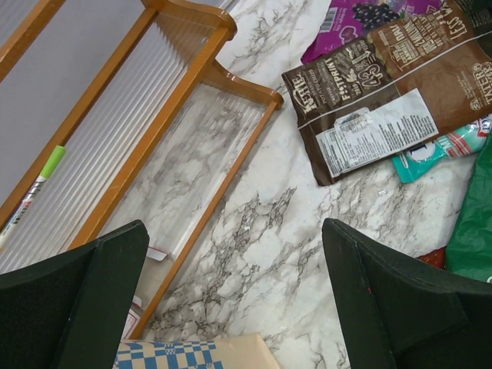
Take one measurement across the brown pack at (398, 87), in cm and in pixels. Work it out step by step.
Physical span ≈ 16.2 cm
Opposite edges: (374, 30), (422, 141)
Apparent span = sqrt((422 - 374)^2 + (141 - 30)^2) = 121 px
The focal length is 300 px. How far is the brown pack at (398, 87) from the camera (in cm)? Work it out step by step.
Depth = focal length * physical span / apparent span = 300 * 16.2 / 121 = 40.2 cm
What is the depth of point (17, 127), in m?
0.382
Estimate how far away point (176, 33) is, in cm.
41.9
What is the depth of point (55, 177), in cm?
36.1
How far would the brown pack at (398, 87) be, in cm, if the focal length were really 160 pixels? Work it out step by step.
Depth = focal length * physical span / apparent span = 160 * 16.2 / 121 = 21.4 cm
